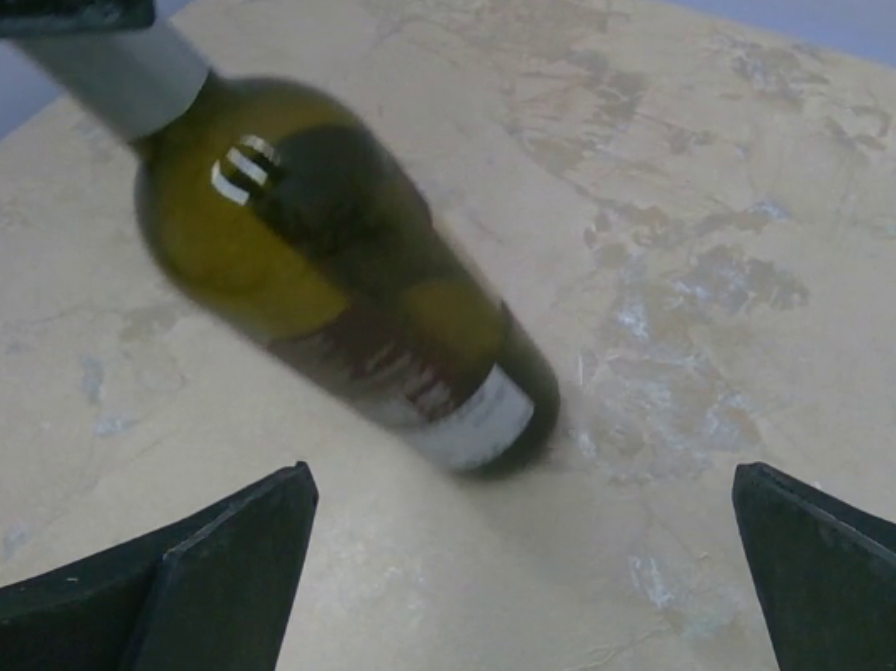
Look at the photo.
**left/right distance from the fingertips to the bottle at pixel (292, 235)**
0.06 m to the left.

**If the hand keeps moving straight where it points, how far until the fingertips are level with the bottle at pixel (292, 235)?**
0.06 m.

